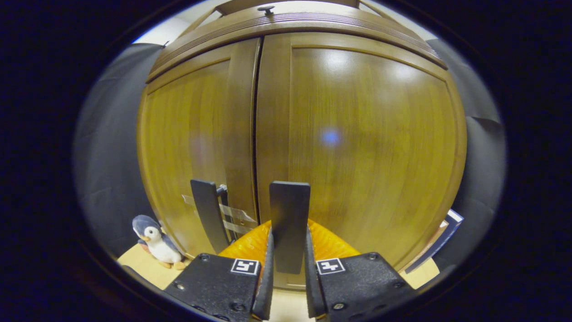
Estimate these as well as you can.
What distance separates pixel 378,111 from the camera? Answer in a sentence. The depth is 10.9 cm.
What's the z-distance of pixel 208,156 from the camera? Tell me briefly. Around 15.0 cm.
Roughly how far is pixel 385,76 from pixel 208,156 in the actual scene? Tell me briefly. ~21.7 cm
How much distance lies between pixel 236,197 and pixel 401,161, point to point? Tell me briefly. About 18.4 cm, straight-line.
